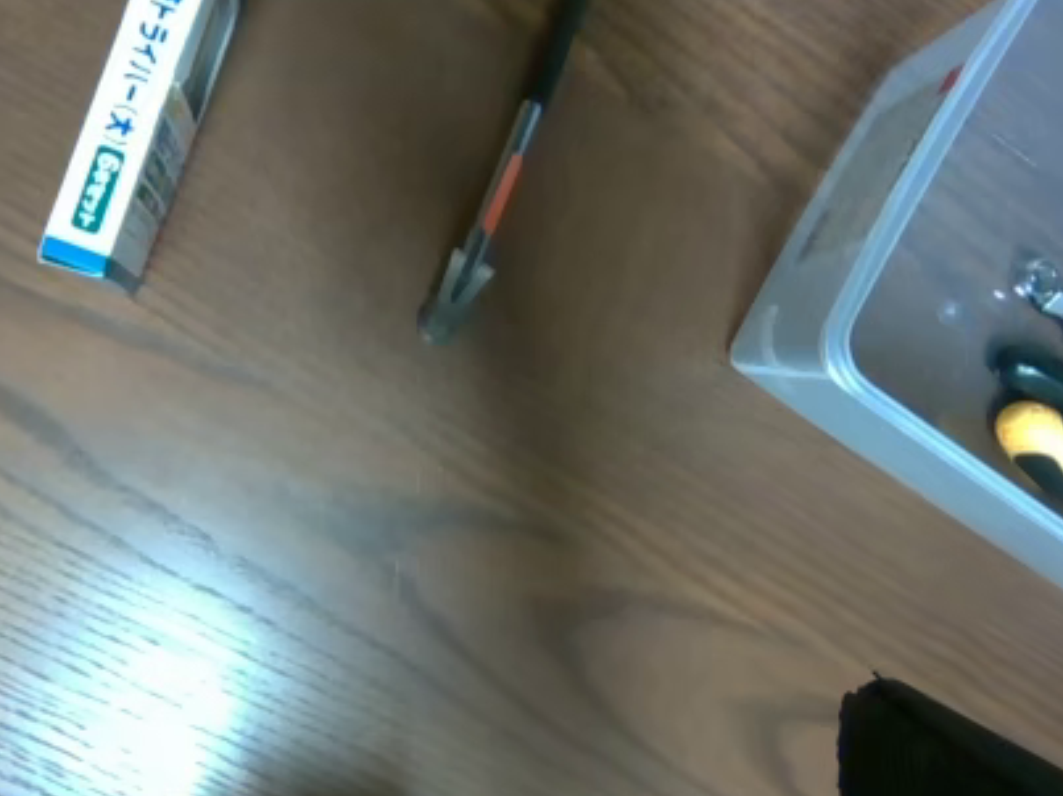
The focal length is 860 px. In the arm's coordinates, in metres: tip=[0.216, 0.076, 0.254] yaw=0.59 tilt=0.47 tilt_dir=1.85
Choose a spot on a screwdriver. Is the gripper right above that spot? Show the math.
Screwdriver: at (1035, 375)
Where the gripper would land: (322, 496)
Gap right in the image ≈ 0.325 m
Gap up in the image ≈ 0.056 m
Image right, in the arm's axes = (cos(yaw), sin(yaw)) = (cos(0.59), sin(0.59)) = (0.831, 0.556)
Image up, in the arm's axes = (-sin(yaw), cos(yaw)) = (-0.556, 0.831)
Move = gap right × image right + gap up × image up = 0.325 × (0.831, 0.556) + 0.056 × (-0.556, 0.831) = (0.239, 0.227) m
Goal = tip + move = (0.216, 0.076) + (0.239, 0.227) = (0.455, 0.303) m
Distance to move = √(0.239² + 0.227²) = 0.330 m
Lined up (within 0.02 m)? 0.330 ≥ 0.02, so no
